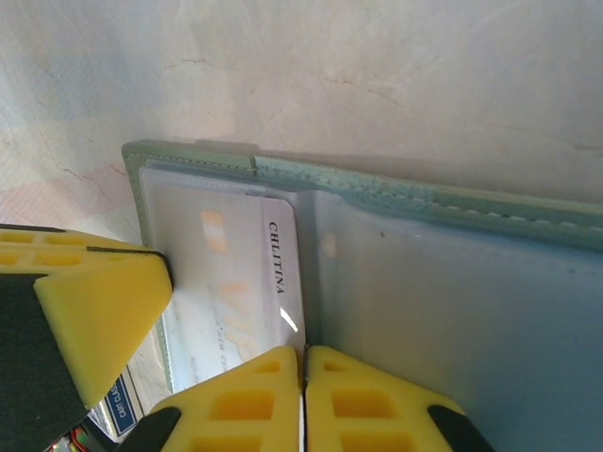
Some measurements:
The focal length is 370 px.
In this photo, of the surface at (477, 198) and the surface at (110, 330), the one closer to the camera is the surface at (477, 198).
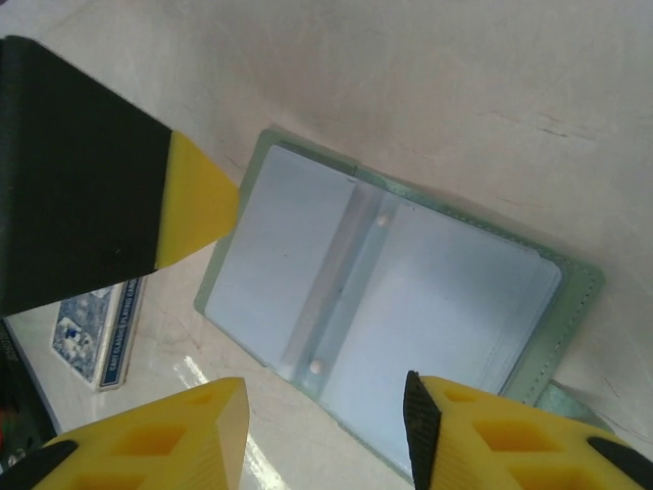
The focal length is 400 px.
In this photo, of the surface at (483, 49) and the surface at (261, 263), the one closer to the camera is the surface at (483, 49).
